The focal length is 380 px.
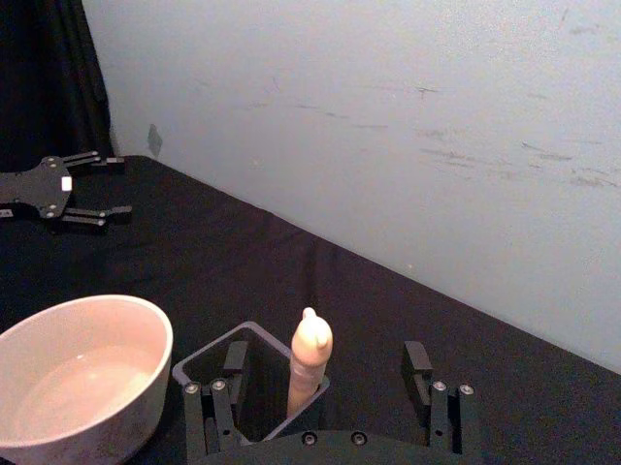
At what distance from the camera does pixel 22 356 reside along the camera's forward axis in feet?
0.927

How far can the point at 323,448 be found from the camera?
0.318ft

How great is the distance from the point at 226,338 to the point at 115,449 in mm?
122

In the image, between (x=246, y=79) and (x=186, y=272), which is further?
(x=246, y=79)

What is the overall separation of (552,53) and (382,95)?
0.161 m

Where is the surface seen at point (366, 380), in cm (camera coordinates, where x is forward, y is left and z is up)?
(33.4, -5.1, -13.0)

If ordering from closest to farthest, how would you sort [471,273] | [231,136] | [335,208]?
1. [471,273]
2. [335,208]
3. [231,136]

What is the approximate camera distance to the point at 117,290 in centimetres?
43.6

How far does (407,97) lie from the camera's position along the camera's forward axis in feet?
1.305

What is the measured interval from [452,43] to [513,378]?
12.15 inches

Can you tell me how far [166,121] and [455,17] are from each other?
1.921 feet

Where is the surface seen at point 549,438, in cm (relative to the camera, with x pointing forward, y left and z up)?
(28.9, -18.4, -15.7)

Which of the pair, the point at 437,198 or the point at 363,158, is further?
the point at 363,158

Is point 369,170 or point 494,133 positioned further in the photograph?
point 369,170

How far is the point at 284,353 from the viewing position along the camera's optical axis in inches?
7.83

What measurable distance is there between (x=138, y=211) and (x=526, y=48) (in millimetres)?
562

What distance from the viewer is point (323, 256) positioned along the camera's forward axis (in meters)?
0.505

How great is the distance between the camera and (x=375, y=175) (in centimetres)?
46.1

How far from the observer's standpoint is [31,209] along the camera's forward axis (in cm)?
34.8

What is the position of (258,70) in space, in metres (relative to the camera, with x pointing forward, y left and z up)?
(0.531, 0.070, 0.228)

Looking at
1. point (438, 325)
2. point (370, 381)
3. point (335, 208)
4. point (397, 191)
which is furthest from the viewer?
point (335, 208)

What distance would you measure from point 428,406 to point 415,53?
34.6 cm

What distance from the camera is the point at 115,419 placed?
0.228 m
